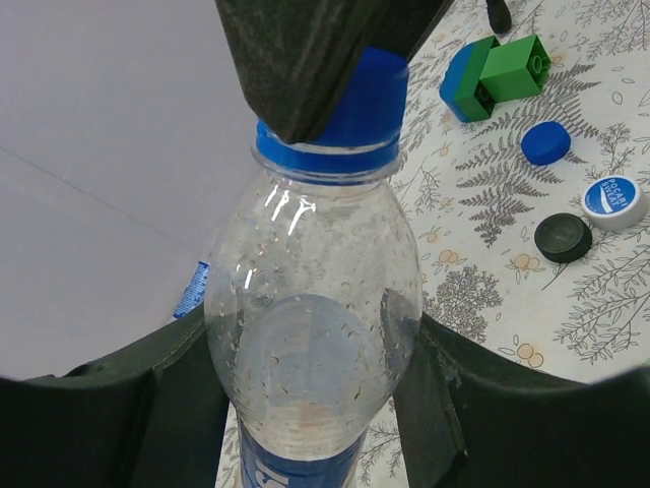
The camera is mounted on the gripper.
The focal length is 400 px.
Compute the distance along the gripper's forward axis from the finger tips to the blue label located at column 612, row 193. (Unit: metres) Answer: Approximately 0.09 metres.
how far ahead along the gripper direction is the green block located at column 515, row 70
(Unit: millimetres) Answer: Approximately 218 millimetres.
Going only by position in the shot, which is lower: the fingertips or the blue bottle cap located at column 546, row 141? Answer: The fingertips.
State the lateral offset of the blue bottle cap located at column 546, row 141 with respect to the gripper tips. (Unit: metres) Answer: Right 0.16 metres.
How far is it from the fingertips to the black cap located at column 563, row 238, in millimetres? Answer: Approximately 181 millimetres.
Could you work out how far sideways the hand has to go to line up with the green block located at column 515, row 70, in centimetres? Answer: Right 15 centimetres.
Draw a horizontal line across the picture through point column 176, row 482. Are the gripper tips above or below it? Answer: Above.
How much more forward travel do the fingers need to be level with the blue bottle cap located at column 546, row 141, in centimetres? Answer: Approximately 16 centimetres.
